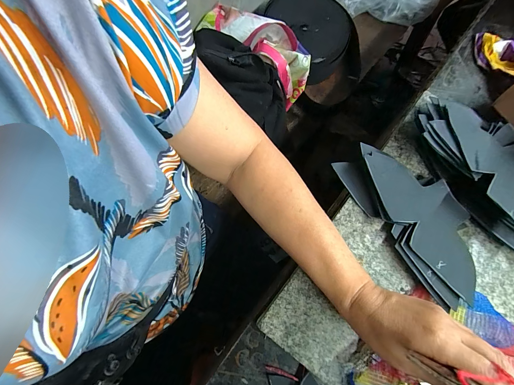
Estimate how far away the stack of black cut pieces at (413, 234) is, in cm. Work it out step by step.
Edge pixels: (360, 145), (475, 287)
Real size ≈ 23.0 cm
Size in pixels = √((475 - 360)² + (287 - 145)²) = 183 px
Focal length ≈ 240 px
Depth = focal length · real size / size in pixels = 240 · 23.0 / 183 = 30.2 cm
